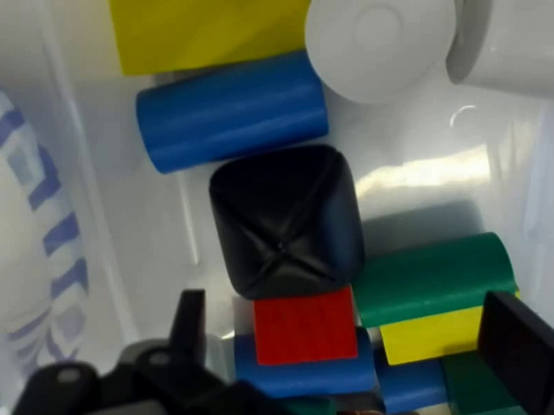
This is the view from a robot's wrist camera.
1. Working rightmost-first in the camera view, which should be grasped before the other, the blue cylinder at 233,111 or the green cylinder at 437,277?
The green cylinder
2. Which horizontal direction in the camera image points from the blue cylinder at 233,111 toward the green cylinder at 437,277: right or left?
Right
